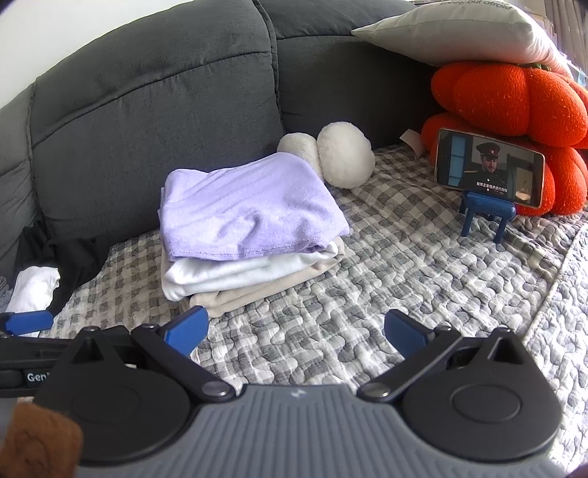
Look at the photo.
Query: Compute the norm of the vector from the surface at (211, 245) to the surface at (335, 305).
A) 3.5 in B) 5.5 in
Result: B) 5.5 in
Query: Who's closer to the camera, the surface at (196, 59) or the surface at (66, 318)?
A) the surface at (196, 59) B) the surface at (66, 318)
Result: B) the surface at (66, 318)
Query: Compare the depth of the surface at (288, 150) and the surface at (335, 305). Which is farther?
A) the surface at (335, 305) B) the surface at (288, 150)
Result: B) the surface at (288, 150)
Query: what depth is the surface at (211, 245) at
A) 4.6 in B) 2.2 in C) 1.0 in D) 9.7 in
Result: D) 9.7 in
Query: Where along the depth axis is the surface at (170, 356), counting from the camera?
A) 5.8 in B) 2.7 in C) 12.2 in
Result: B) 2.7 in
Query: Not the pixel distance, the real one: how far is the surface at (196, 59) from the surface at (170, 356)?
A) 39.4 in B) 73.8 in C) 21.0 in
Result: C) 21.0 in
